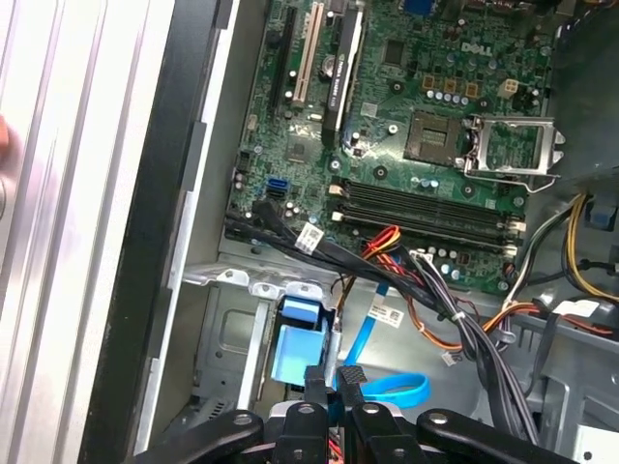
Input: Which one is closer up, the spot at pixel (301, 151) or the spot at pixel (310, 325)?
Output: The spot at pixel (310, 325).
Input: The spot at pixel (150, 18) closer than 20 cm to the lens? Reply YES or NO.
Output: NO.
Input: Let me check the distance from the spot at pixel (310, 325) to the spot at pixel (110, 30).
Output: 33.9 cm.
Input: Please compute the straight-line distance between the spot at pixel (18, 359) and the spot at pixel (342, 412).
Output: 35.0 cm.
Input: Please compute the straight-line distance between the spot at pixel (150, 18) and the spot at pixel (56, 98).
Output: 11.3 cm.
Input: What is the distance between the camera and the spot at pixel (110, 30)?
Output: 35.0 cm.
Input: Is the spot at pixel (18, 359) less than 20 cm from the camera? Reply YES or NO.
Output: NO.
